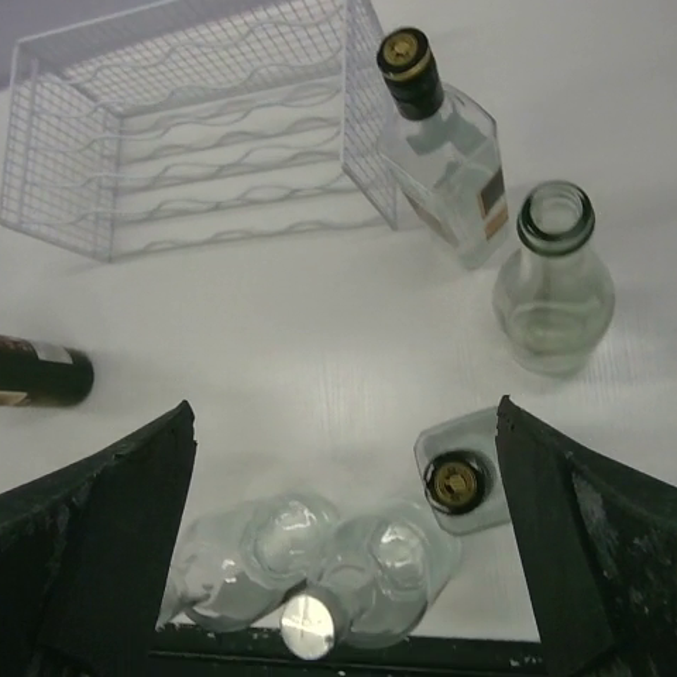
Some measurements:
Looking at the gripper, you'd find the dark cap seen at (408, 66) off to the right in this shot.
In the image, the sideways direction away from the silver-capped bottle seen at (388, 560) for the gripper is left.
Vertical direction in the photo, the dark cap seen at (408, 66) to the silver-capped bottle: down.
